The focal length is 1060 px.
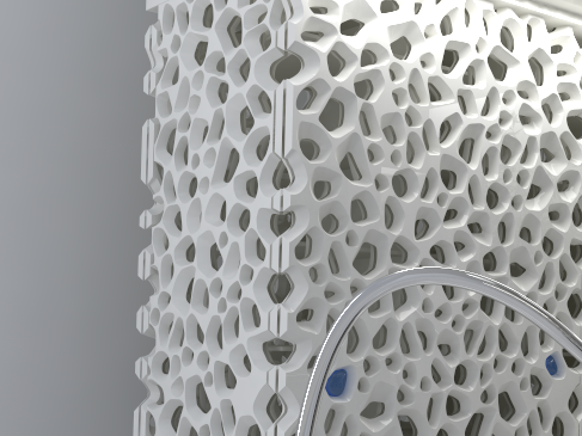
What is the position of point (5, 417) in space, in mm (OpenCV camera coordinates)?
(-1670, 1163, 6037)

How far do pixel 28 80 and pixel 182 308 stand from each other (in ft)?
6.50

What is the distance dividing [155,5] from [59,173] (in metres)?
1.35

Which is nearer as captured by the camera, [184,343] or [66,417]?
[184,343]

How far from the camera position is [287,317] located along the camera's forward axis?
4.52 metres

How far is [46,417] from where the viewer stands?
6.20 meters

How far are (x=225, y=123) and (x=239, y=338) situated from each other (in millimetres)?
1016

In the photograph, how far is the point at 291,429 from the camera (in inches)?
177

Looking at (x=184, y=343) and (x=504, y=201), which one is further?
(x=504, y=201)

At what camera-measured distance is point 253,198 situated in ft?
15.9

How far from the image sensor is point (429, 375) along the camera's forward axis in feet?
16.5

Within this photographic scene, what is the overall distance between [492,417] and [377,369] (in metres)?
0.83

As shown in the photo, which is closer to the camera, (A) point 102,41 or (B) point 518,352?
(B) point 518,352

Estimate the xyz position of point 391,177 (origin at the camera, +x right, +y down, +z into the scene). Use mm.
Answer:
(459, -183, 4963)

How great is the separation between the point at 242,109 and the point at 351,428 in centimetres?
156

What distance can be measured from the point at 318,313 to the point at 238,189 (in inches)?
27.7

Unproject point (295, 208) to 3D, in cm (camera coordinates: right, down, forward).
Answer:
(2, -4, 463)

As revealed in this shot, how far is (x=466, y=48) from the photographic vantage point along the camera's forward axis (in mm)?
5370

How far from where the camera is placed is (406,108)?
5059mm

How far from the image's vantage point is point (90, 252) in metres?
6.48

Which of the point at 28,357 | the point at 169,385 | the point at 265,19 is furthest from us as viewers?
the point at 28,357

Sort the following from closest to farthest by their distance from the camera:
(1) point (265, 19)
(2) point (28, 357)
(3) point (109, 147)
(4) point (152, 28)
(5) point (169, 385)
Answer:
(1) point (265, 19) → (5) point (169, 385) → (4) point (152, 28) → (2) point (28, 357) → (3) point (109, 147)

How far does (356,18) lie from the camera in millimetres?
4961
